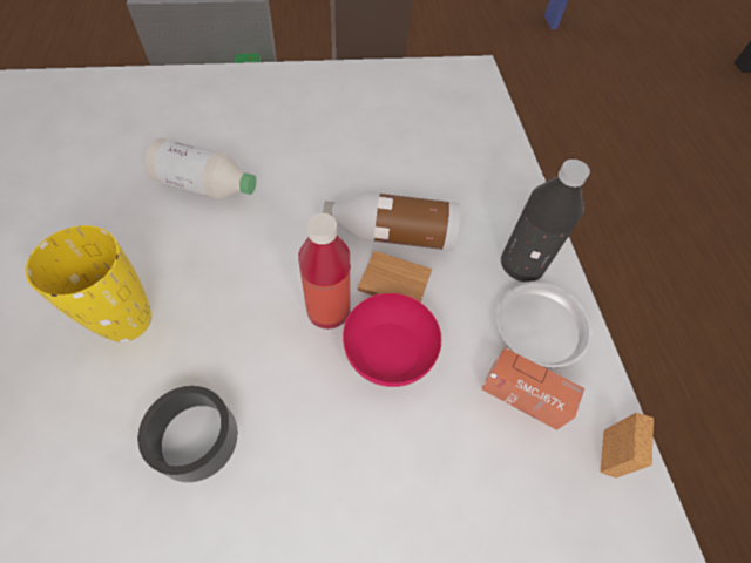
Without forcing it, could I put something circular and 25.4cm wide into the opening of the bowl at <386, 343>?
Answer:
No
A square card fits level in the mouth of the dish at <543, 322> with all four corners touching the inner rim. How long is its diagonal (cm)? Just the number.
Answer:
11.9
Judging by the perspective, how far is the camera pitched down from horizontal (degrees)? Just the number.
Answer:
58
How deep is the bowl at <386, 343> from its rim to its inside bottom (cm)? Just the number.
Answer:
3.8
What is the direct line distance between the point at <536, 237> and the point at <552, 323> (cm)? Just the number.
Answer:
12.5
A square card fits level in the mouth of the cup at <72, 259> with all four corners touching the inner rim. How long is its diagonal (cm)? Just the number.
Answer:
8.6
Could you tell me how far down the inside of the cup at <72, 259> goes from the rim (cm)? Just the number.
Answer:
13.3
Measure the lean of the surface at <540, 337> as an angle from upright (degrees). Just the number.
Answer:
90
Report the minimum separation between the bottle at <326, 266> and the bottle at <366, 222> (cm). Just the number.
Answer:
8.1
